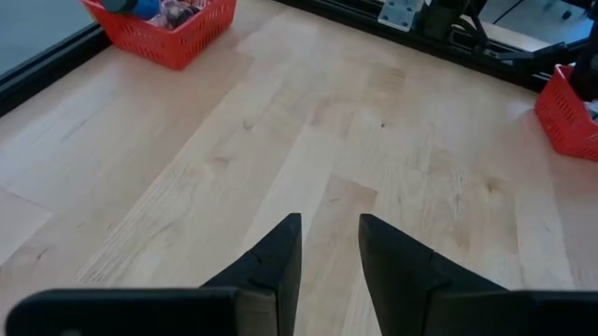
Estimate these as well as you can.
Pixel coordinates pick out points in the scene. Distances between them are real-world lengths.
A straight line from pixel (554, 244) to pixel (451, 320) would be 12.7 inches long.
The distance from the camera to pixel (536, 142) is 14.6 inches.
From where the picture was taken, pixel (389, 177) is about 11.9 inches away.
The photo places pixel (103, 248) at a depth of 8.7 inches.
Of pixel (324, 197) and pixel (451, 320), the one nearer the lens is pixel (451, 320).
